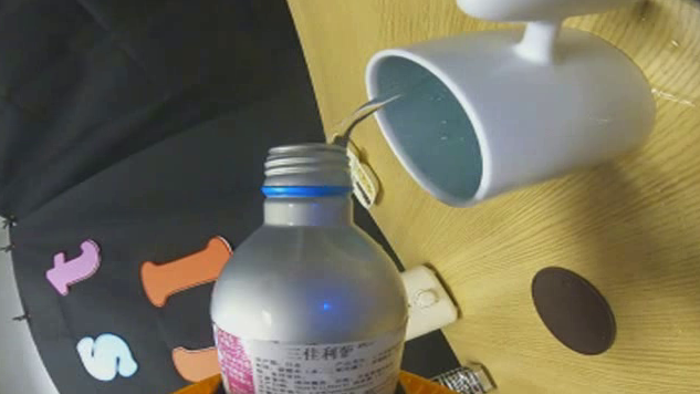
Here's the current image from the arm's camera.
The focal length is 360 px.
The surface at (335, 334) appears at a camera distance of 9 centimetres.
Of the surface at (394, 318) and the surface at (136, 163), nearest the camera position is the surface at (394, 318).
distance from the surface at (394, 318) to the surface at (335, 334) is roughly 2 centimetres
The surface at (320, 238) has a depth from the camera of 10 centimetres.
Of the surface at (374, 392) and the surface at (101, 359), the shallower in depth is the surface at (374, 392).
